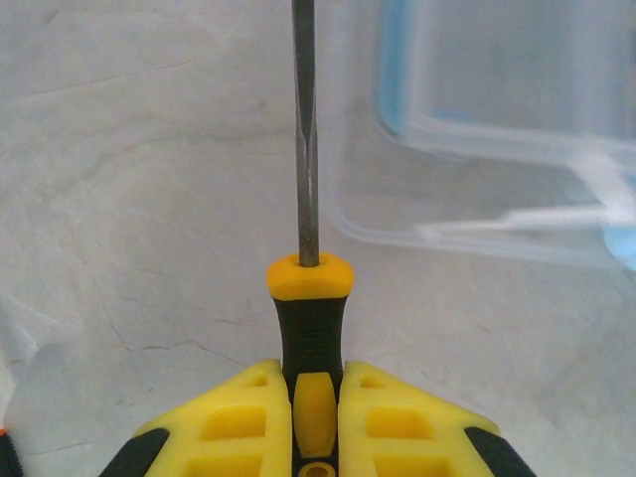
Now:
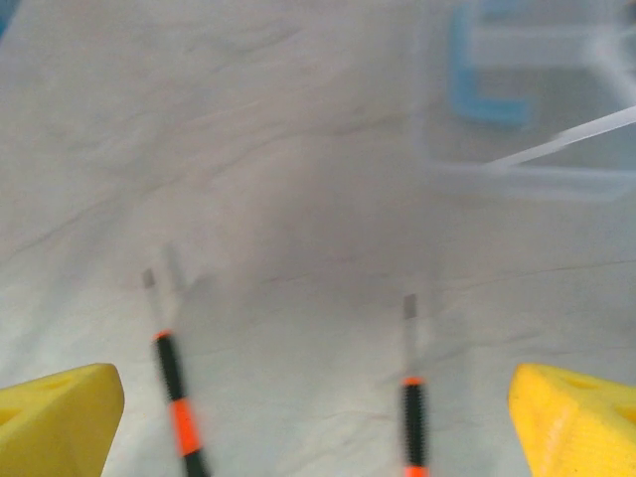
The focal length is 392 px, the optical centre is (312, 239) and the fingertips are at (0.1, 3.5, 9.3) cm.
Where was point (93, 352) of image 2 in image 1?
out of view
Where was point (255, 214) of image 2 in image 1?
[119, 255]
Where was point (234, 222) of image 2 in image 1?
[89, 266]
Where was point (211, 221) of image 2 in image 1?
[56, 263]
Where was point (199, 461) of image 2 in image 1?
out of view
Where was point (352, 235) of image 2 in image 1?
[249, 288]
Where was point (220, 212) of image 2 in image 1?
[68, 250]
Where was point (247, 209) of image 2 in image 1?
[108, 247]
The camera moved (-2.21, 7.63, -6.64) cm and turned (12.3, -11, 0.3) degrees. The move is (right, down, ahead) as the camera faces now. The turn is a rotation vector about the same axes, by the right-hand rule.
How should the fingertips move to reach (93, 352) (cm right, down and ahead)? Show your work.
In image 1: out of view, so can't triangulate
Estimated depth ~ 27.2 cm
Right of the camera ~ -15.4 cm
Down from the camera ~ 7.9 cm
From the fingertips = (right, down, depth) - fingertips = (-15.4, 7.9, 27.2) - (0.1, 3.5, 9.3) = (-15.5, 4.4, 17.9) cm
Between the fingers? no
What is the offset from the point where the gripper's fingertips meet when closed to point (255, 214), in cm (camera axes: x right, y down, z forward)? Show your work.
In image 1: (119, 255)
Lens distortion: small
Without the rotation = (119, 255) rotated by (-12.3, 11, -0.3) degrees = (201, 338)
Shift in y = 338 - 214 = 124 px
Pixels from centre = 338 - 239 = 99 px
Depth = (focal length * move down - pixels from centre * move ahead) / shift = (392 * 7.63 - 99 * (-6.64)) / 124 = (2990.96 - (-657.36)) / 124 = 3648.32 / 124 = 29.4 cm
Right of the camera = (x - centre x) * depth / focal length = (255 - 312) * 29.4 / 392 = -4.3 cm
Down from the camera = (y - centre y) * depth / focal length = (214 - 239) * 29.4 / 392 = -1.9 cm
From the fingertips = (right, down, depth) - fingertips = (-4.3, -1.9, 29.4) - (0.1, 3.5, 9.3) = (-4.4, -5.4, 20.1) cm
Between the fingers? no
